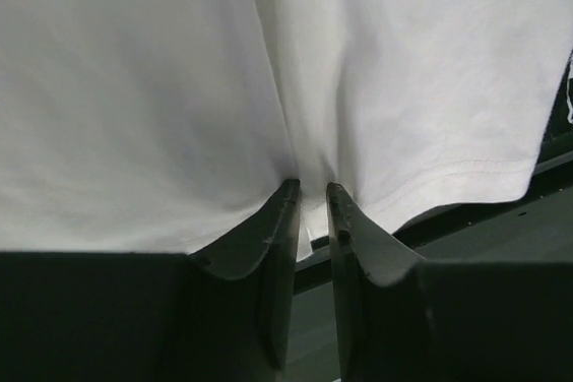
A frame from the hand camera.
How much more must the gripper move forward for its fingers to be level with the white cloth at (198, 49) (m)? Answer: 0.006
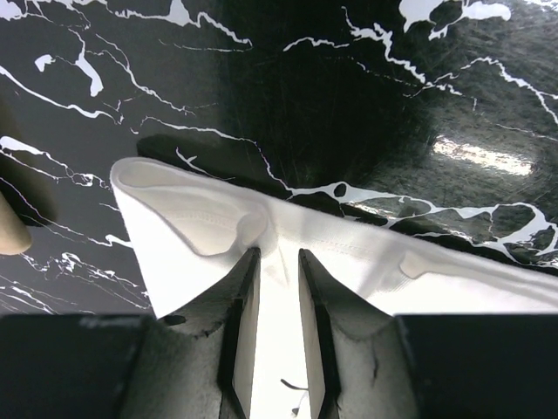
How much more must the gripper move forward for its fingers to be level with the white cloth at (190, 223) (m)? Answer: 0.020
